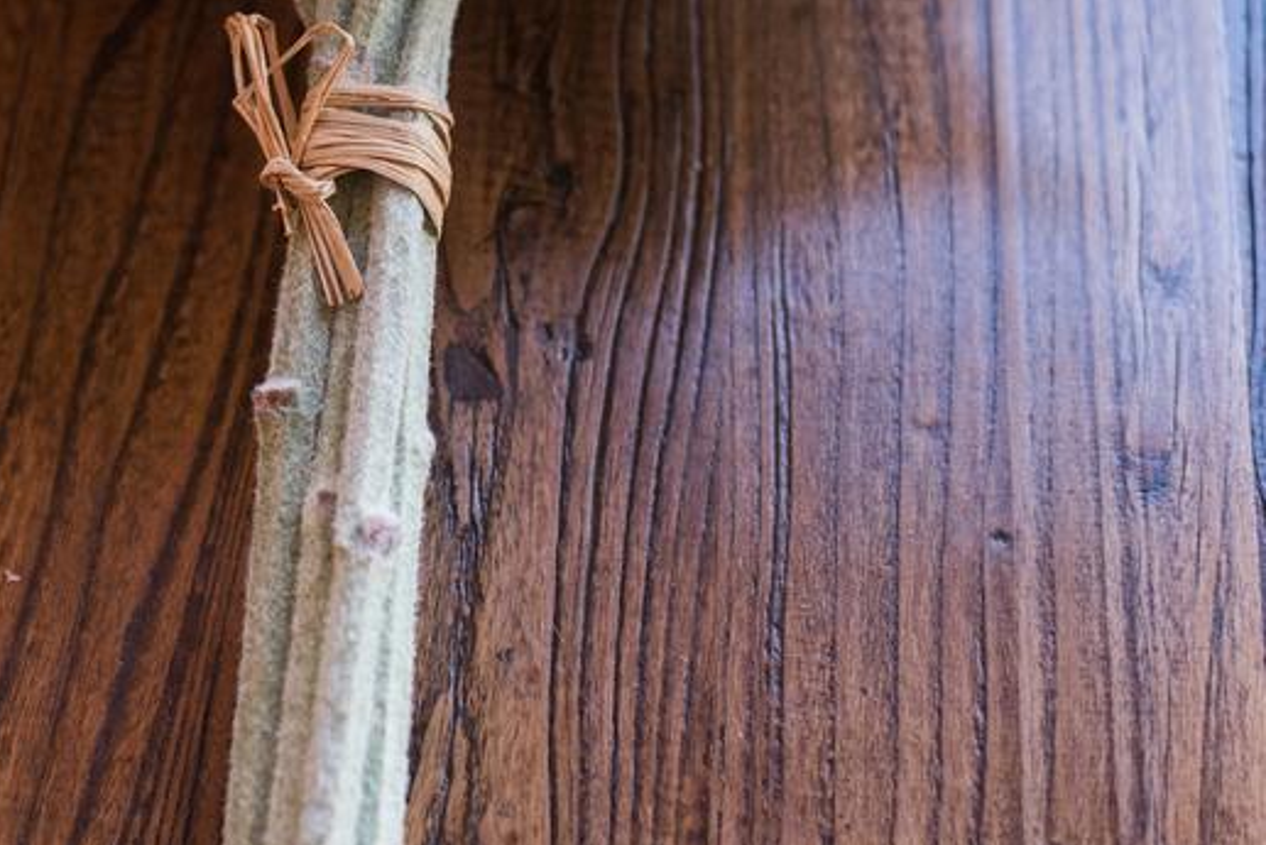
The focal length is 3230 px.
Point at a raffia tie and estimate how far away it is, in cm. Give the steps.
Position in the image: (334, 140)
Opposite edges: (246, 13), (434, 229)
Span in the image = sqrt((434 - 246)**2 + (229 - 13)**2) = 286 px
Real span ~ 4.8 cm
Depth = focal length * real span / span in the image = 3230 * 4.8 / 286 = 54.2 cm
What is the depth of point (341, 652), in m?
0.50
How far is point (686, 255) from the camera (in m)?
0.60
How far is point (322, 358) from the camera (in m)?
0.53
